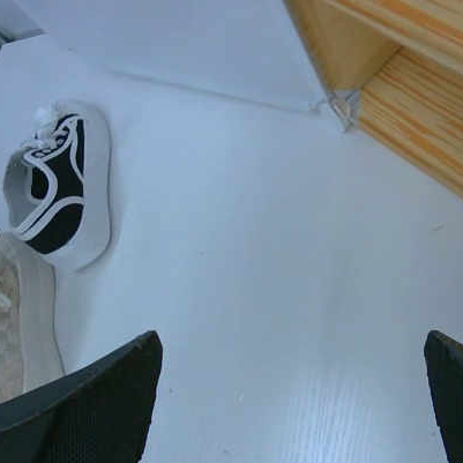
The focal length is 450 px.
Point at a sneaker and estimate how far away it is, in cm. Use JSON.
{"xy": [57, 179], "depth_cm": 48.3}
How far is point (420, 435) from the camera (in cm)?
32.3
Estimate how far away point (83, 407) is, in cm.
9.5
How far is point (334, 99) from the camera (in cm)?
40.0
